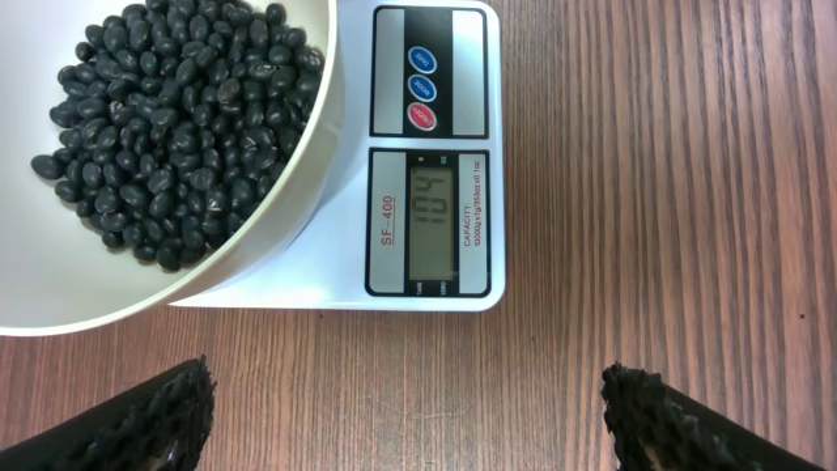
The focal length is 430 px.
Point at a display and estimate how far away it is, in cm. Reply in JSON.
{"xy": [432, 178], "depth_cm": 19.6}
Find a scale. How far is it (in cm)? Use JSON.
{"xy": [396, 249], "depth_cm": 19.1}
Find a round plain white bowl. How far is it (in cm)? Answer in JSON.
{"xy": [73, 287], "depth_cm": 15.6}
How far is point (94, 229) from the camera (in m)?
0.18
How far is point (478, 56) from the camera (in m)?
0.20
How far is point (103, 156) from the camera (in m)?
0.17
